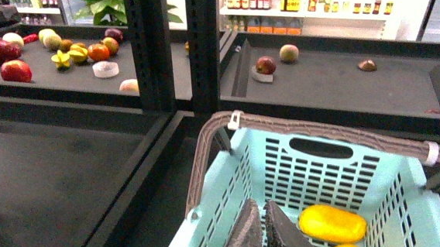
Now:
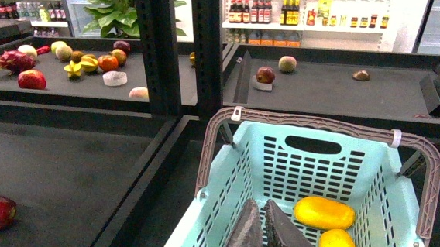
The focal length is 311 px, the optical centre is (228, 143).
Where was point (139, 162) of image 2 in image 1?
[128, 165]
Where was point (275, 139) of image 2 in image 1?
[278, 142]
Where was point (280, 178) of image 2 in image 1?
[283, 184]
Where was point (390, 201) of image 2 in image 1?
[412, 219]
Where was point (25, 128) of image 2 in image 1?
[7, 124]
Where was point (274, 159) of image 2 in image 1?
[277, 163]
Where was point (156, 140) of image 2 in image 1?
[146, 139]
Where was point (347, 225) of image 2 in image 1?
[358, 238]
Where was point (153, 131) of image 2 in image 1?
[144, 128]
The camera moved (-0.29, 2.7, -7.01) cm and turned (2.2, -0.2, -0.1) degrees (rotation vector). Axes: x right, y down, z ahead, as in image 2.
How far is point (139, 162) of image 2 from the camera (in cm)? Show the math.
Same point in image 1: (128, 165)
Lens distortion: small
With the camera's turn undone = (128, 165) rotated by (-2.2, 0.2, 0.1) degrees = (129, 177)
Parallax in y = 177 - 162 = 15 px
Pixels from centre = 177 - 143 = 34 px
Depth = (focal length · move down - pixels from centre · move ahead) / parallax = (311 · 2.7 - 34 · (-7.01)) / 15 = (839.7 - (-238.34)) / 15 = 1078.04 / 15 = 71.9 cm
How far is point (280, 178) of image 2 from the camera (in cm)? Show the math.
Same point in image 1: (283, 184)
Lens distortion: small
With the camera's turn undone = (283, 184) rotated by (-2.2, 0.2, 0.1) degrees = (284, 196)
Parallax in y = 196 - 178 = 18 px
Pixels from centre = 196 - 143 = 53 px
Depth = (focal length · move down - pixels from centre · move ahead) / parallax = (311 · 2.7 - 53 · (-7.01)) / 18 = (839.7 - (-371.53)) / 18 = 1211.23 / 18 = 67.3 cm
